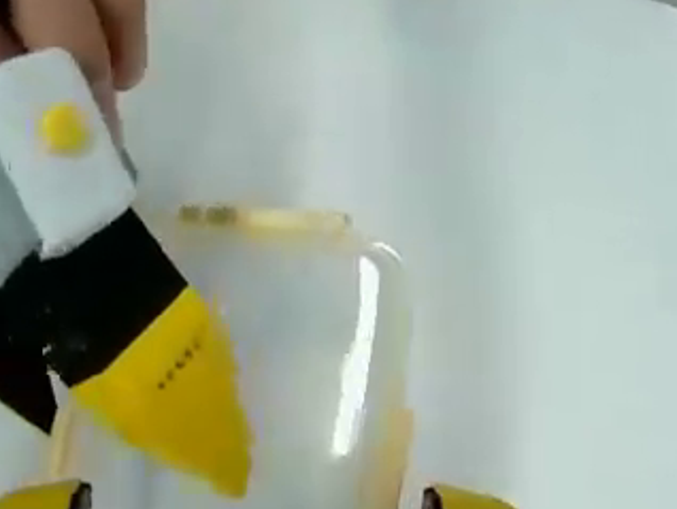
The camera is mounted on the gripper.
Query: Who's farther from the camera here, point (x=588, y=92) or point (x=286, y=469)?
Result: point (x=588, y=92)
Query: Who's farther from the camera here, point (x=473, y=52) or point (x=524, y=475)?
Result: point (x=473, y=52)
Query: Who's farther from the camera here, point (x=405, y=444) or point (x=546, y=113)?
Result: point (x=546, y=113)
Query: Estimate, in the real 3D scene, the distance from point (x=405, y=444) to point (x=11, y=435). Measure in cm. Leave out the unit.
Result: 21.9
